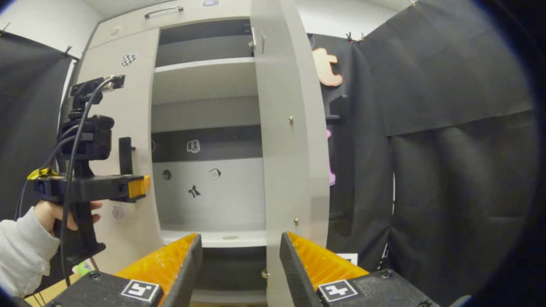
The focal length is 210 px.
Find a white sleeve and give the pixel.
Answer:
(5,246)

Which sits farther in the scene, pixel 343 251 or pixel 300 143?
pixel 343 251

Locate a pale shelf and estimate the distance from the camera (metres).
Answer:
(207, 78), 0.458 metres

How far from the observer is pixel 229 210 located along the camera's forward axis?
669 mm

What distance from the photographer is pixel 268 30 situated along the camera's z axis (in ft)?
0.714

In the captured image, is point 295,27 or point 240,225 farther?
point 240,225

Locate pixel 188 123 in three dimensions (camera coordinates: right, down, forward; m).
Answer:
(-0.291, -0.120, 0.642)

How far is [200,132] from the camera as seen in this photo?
0.648 metres

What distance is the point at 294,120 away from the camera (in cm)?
16.7

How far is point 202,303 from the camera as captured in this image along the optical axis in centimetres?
43.3

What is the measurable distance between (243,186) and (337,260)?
590 mm

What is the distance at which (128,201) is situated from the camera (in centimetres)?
29.6

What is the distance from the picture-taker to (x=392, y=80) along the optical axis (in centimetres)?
85.1

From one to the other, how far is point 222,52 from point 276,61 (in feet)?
1.552

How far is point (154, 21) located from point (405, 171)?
1.220 metres

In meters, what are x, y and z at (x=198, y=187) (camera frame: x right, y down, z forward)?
(-0.261, 0.137, 0.659)

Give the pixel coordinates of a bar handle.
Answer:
[162,11]

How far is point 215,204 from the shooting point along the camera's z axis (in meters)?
0.665

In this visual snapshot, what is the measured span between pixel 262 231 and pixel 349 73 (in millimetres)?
989
